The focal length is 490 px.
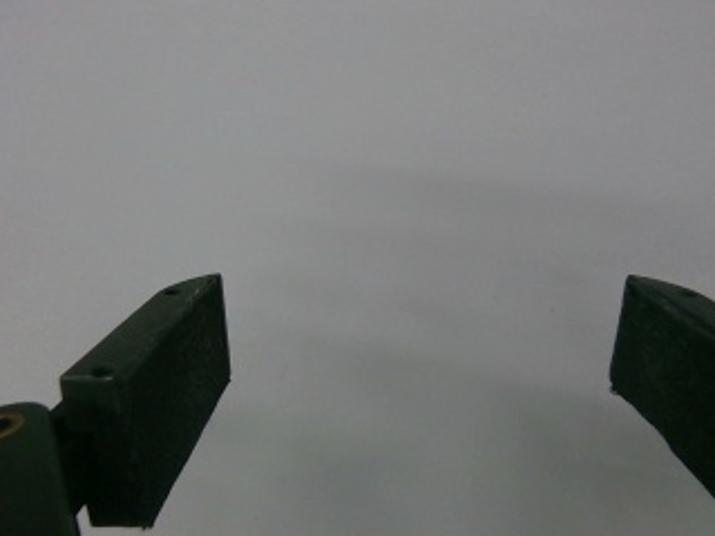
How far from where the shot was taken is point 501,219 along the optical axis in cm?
15.0

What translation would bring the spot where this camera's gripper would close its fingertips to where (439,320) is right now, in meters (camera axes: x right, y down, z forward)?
(0.009, 0.008, 0.022)

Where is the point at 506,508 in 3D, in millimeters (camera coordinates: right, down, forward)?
(34, 54, 108)

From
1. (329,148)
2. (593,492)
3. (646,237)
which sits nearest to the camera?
(593,492)

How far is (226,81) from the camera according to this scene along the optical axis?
20.4 centimetres

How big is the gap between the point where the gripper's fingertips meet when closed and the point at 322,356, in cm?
3.5

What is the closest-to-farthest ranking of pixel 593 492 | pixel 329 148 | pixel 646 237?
pixel 593 492
pixel 646 237
pixel 329 148

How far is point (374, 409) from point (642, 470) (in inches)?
2.50

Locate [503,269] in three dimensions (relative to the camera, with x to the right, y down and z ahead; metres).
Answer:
(0.043, 0.000, 0.141)

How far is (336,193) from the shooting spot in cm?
16.4

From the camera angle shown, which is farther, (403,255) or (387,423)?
(403,255)

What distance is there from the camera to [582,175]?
0.156m

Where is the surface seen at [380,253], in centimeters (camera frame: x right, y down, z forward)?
(0.7, -0.4, 14.8)

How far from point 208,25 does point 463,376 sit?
20.2cm

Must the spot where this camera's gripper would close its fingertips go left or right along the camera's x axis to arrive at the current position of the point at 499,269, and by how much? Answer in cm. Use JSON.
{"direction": "right", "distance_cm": 2.8}

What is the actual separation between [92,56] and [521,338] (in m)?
0.223

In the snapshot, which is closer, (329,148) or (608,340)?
(608,340)

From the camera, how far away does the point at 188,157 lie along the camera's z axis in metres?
0.181

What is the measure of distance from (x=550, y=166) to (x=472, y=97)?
44mm

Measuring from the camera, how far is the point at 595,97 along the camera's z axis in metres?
0.176

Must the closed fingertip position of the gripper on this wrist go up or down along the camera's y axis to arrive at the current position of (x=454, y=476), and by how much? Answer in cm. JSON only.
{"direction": "down", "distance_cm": 4.2}

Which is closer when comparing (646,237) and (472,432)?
(472,432)

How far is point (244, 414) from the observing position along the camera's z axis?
12.6 cm

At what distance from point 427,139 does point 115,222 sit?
0.366 feet

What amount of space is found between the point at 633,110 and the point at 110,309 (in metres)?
0.188

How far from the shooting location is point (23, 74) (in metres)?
0.223

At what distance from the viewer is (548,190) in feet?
0.507
